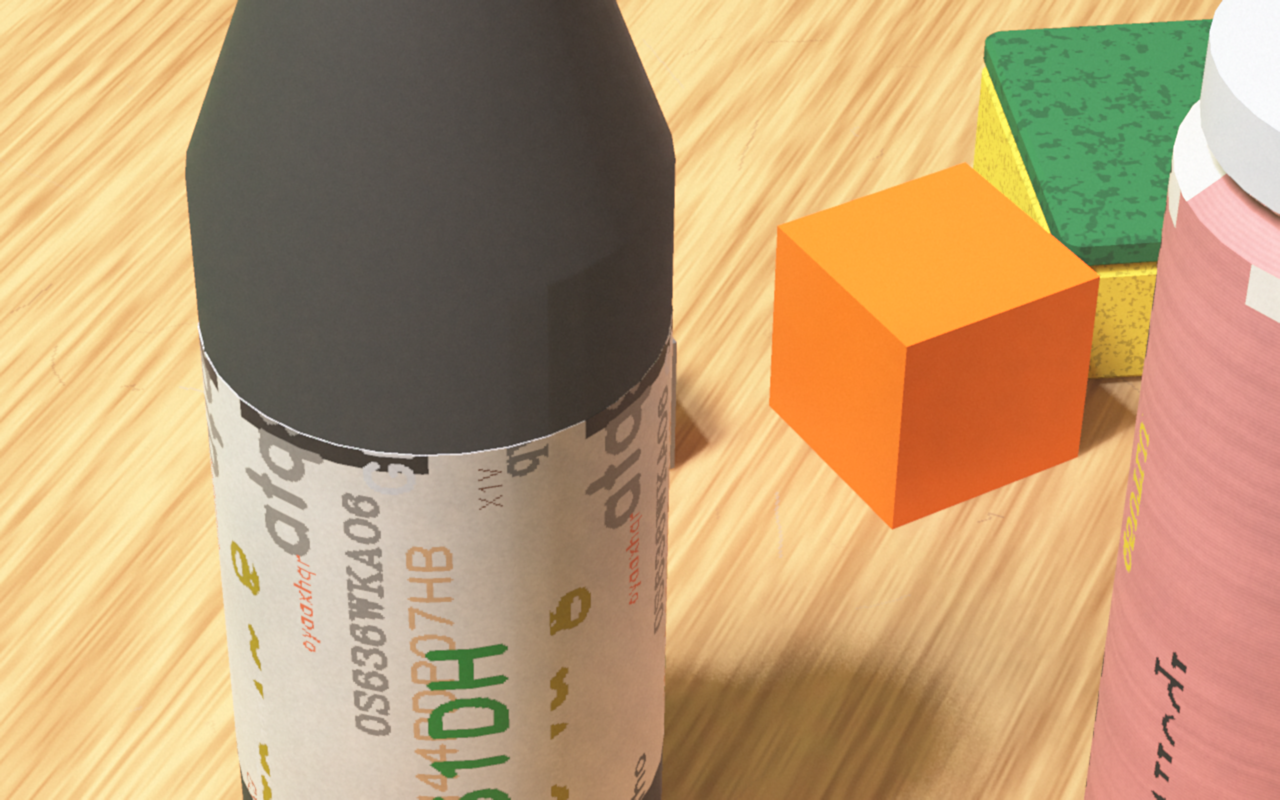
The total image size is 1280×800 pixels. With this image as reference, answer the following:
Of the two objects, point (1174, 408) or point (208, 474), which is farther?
point (208, 474)

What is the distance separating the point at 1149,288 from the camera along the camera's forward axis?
1.866ft

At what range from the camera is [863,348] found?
0.538 m

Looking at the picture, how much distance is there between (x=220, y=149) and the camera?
14.82 inches

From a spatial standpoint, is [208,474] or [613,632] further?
[208,474]

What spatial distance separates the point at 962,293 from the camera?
536 millimetres

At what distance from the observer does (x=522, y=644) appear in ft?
1.326

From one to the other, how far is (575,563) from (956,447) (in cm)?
15.8

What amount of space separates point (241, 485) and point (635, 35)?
0.955ft

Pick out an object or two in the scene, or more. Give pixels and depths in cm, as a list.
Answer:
- block (930, 342): 52.7 cm

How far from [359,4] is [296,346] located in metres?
0.043

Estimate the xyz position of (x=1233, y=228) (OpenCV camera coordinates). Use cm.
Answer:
(7.4, -2.1, 39.7)

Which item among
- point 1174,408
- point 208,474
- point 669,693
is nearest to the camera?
point 1174,408

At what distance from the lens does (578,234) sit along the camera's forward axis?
0.372 m

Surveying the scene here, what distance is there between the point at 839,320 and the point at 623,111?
17.1cm

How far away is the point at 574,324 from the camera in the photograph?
378 mm

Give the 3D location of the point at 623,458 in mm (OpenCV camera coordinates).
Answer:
(-2, 7, 398)

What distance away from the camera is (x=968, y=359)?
0.534 m
